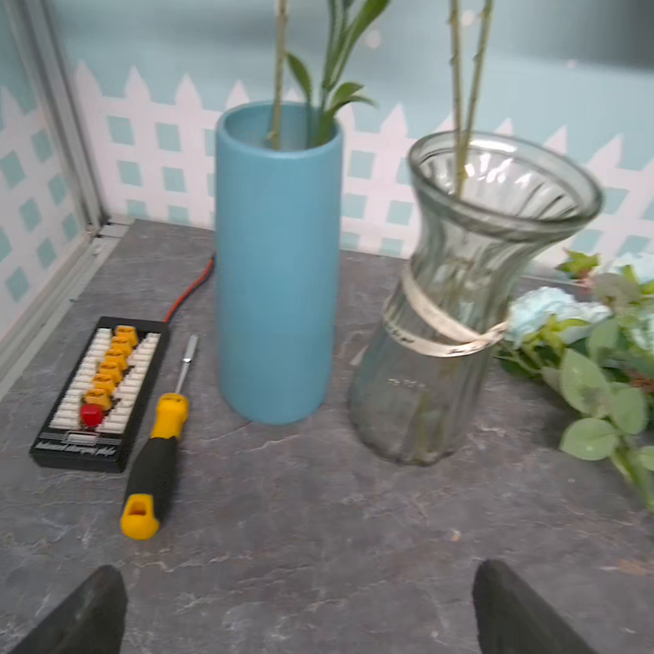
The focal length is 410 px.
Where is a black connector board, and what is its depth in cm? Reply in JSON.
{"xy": [98, 394], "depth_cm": 33.2}
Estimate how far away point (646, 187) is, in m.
0.480
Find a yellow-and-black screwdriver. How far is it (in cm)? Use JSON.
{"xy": [153, 458], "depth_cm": 29.6}
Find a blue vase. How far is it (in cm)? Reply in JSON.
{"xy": [276, 267], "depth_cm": 24.3}
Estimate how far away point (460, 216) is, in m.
0.200
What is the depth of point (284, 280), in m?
0.250
